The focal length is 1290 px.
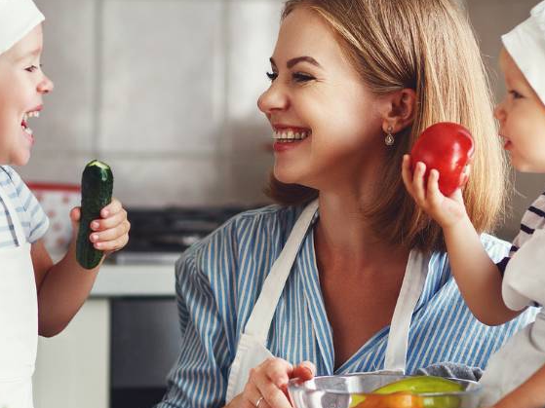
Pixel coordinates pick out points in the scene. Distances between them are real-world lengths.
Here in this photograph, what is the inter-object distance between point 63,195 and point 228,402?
4.12ft

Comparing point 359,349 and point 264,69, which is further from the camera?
point 264,69

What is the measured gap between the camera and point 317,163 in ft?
6.05

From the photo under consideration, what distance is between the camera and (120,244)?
1653 millimetres

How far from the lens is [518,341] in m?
1.42

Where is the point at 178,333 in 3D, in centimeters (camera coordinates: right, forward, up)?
(-20, 276, -28)

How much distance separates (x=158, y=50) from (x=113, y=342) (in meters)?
1.00

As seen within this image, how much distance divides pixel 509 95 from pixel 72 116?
211cm

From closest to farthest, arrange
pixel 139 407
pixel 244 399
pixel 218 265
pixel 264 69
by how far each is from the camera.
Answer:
pixel 244 399
pixel 218 265
pixel 139 407
pixel 264 69

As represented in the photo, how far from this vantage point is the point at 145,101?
135 inches

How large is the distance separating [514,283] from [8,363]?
66 cm

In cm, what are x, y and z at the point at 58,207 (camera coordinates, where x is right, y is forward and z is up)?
(-48, 289, -1)

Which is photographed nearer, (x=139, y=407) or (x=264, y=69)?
(x=139, y=407)

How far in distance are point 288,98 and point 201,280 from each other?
31cm

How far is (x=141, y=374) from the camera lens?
8.96ft

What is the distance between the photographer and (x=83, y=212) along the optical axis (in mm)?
1636

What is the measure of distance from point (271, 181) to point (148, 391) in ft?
2.94

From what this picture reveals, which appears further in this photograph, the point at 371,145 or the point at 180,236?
the point at 180,236

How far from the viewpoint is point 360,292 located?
1.90 m

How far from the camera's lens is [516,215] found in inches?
134

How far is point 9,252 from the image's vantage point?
1.67 m

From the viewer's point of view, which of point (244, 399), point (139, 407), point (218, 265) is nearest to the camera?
point (244, 399)

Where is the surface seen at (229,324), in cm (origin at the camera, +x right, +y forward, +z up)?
(-6, 190, -18)
